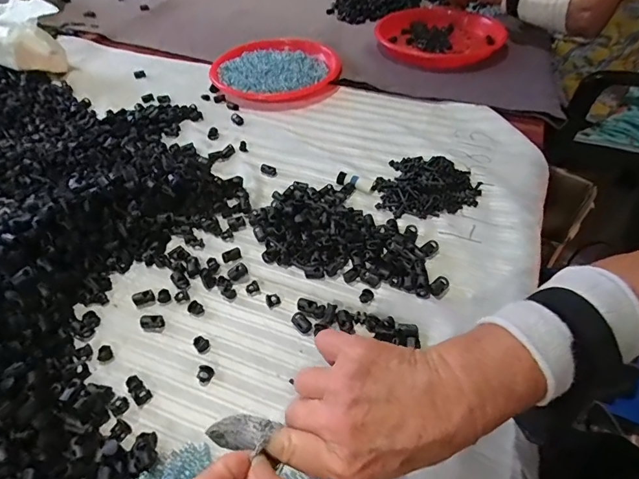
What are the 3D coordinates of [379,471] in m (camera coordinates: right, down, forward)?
(0.033, 0.126, 0.220)

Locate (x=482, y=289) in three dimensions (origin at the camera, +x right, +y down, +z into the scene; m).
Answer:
(0.162, 0.049, 0.399)

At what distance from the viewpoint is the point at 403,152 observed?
0.554 m

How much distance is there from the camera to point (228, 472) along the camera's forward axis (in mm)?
230

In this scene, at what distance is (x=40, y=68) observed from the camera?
72.1 cm

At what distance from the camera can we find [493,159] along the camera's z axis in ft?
1.689

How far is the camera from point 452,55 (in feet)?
2.167

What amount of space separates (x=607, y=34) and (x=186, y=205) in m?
0.611

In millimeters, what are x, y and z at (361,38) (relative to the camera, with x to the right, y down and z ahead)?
(81, -385, 776)

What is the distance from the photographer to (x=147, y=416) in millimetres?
345

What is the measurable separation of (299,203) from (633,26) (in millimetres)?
507

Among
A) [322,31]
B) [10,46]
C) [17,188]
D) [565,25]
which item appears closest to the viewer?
[17,188]

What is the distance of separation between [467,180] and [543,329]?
0.284 m

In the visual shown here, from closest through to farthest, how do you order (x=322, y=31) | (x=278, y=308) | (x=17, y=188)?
(x=278, y=308) → (x=17, y=188) → (x=322, y=31)

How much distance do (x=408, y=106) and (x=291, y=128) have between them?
183 millimetres

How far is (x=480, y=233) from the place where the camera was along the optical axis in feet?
1.463

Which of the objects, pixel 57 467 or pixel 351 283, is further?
pixel 351 283

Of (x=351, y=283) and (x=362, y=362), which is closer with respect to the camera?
(x=362, y=362)

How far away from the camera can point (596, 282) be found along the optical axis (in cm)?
25.9

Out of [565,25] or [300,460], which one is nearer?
[300,460]

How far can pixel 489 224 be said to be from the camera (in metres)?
0.454

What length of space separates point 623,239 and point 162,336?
1.222m

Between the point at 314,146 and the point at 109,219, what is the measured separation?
0.282 metres
